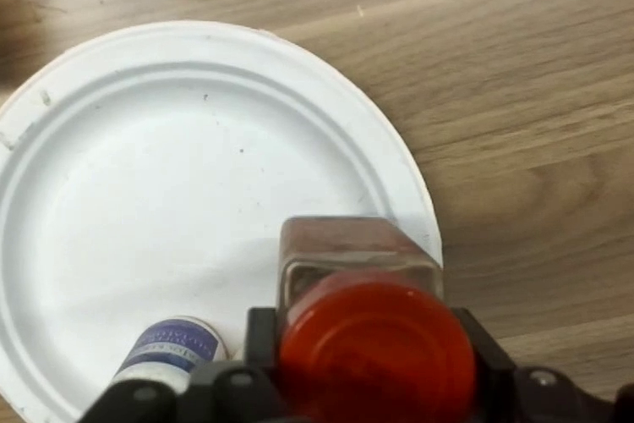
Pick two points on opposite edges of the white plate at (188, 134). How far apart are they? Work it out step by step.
Real size: about 15.1 cm
Edge pixels: (91, 40), (237, 346)
Size in the image = sqrt((237 - 91)^2 + (346 - 40)^2) = 339 px
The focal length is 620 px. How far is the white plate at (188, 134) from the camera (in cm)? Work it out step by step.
Distance = focal length * real size / size in the image = 620 * 15.1 / 339 = 27.6 cm
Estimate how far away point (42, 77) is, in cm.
25.5
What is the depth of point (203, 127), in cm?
27.3
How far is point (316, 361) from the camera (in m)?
0.13
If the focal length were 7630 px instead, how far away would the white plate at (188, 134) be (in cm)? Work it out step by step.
Distance = focal length * real size / size in the image = 7630 * 15.1 / 339 = 339.9 cm
